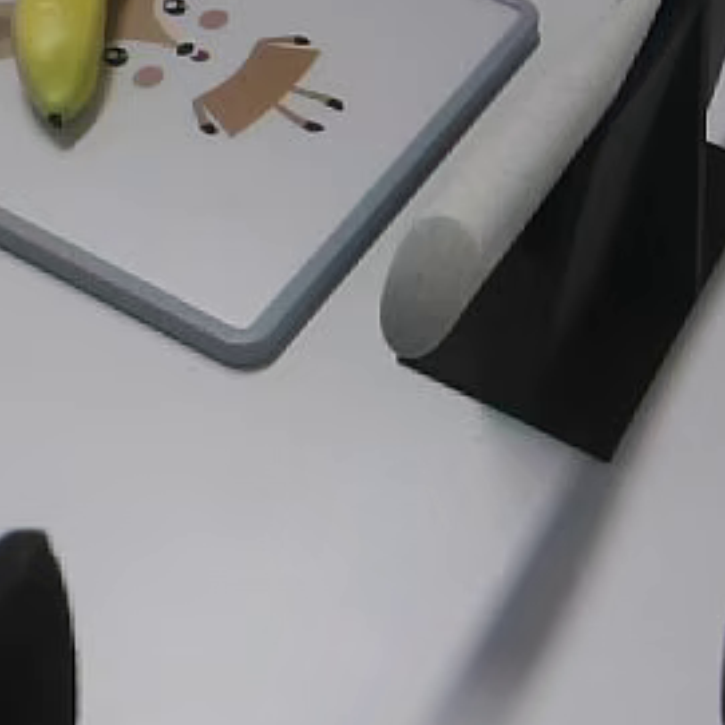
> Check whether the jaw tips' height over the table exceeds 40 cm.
no
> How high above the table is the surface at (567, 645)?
0.0 cm
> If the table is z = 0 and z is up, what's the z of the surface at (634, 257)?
1.7 cm
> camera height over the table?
35.2 cm
